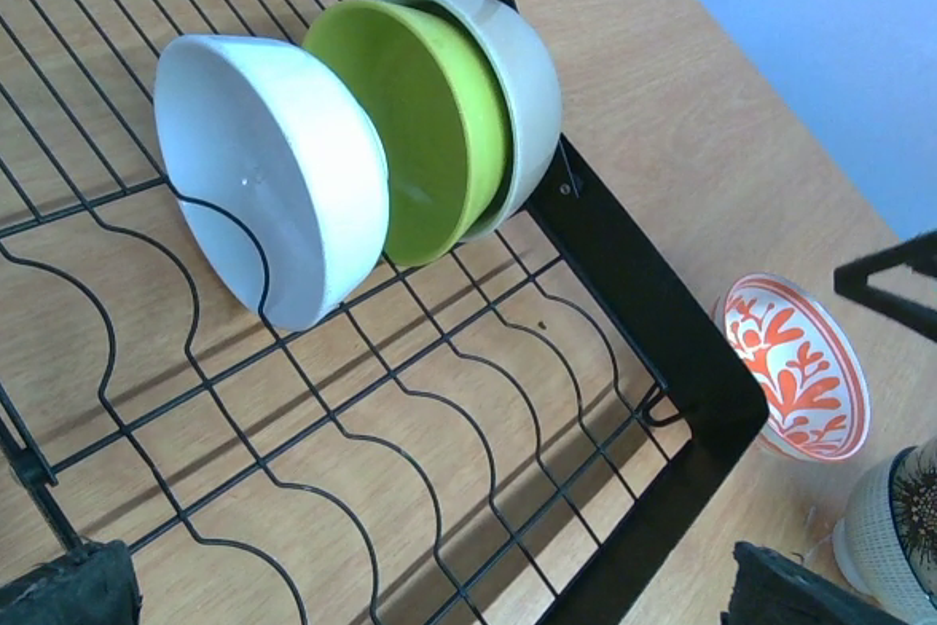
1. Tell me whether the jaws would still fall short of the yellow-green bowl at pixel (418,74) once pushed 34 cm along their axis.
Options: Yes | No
No
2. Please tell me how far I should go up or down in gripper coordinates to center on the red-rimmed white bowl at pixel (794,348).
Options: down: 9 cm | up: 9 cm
down: 9 cm
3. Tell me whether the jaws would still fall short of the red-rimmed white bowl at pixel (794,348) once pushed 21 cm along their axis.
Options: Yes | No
Yes
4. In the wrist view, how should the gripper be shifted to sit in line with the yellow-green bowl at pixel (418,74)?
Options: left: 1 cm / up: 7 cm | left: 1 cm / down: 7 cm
left: 1 cm / up: 7 cm
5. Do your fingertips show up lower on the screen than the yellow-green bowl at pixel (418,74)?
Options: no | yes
yes
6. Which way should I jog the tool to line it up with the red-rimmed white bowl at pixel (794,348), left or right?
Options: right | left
right
